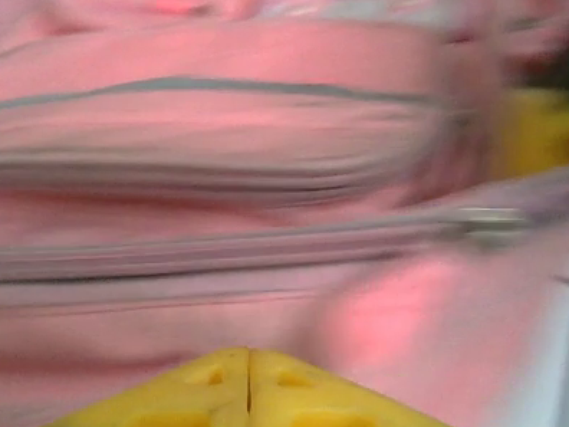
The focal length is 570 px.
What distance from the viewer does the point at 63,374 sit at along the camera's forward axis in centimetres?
16.8

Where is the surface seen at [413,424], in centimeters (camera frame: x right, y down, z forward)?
(1.5, 2.5, 7.1)

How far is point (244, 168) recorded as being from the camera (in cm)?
17.6

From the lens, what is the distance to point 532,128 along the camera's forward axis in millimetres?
149

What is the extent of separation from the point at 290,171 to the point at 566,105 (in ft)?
0.249

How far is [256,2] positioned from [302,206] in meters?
0.208

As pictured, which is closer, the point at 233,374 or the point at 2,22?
the point at 233,374

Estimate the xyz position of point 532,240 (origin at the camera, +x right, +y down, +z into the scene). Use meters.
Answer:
(0.051, 0.005, 0.123)

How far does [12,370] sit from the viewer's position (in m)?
0.171

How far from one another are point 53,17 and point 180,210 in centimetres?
20.3

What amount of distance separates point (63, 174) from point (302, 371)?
132mm

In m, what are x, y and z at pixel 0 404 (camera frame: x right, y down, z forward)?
(-0.087, 0.058, 0.170)

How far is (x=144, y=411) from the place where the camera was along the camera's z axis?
0.072 metres

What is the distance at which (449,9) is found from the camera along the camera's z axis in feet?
1.048

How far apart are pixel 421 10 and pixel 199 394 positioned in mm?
295

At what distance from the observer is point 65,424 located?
2.67 inches

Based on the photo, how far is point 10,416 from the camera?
16.8 cm

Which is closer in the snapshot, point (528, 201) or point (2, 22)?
point (528, 201)

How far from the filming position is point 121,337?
0.534 ft

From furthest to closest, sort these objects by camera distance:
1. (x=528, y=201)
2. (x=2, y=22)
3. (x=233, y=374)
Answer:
1. (x=2, y=22)
2. (x=528, y=201)
3. (x=233, y=374)

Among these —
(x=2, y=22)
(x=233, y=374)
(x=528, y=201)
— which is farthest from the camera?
(x=2, y=22)

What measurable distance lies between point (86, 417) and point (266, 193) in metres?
0.115
